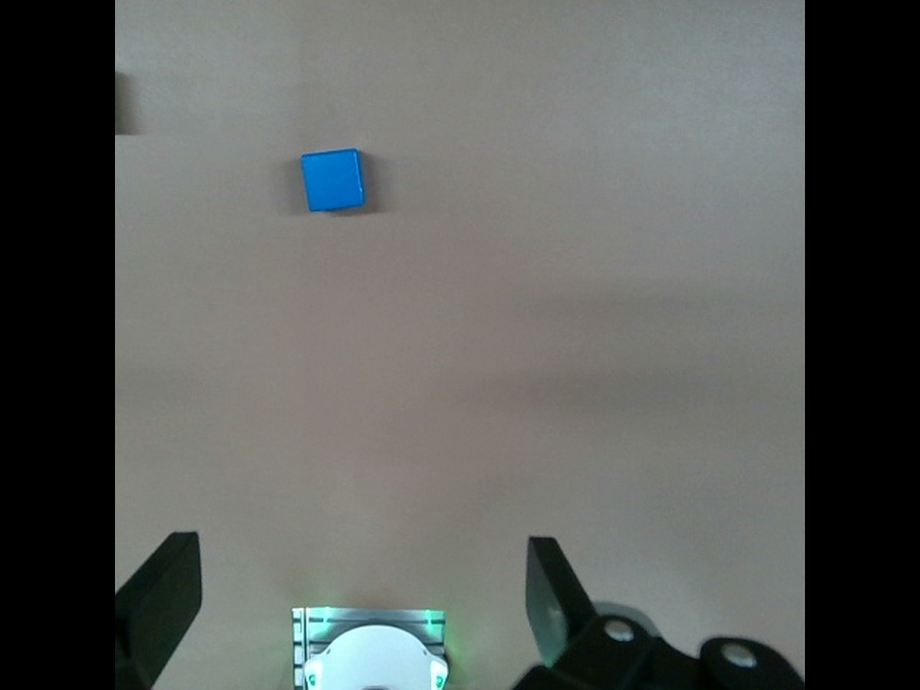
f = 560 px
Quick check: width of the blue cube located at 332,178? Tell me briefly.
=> The blue cube located at 332,178 is approximately 5.4 centimetres in width.
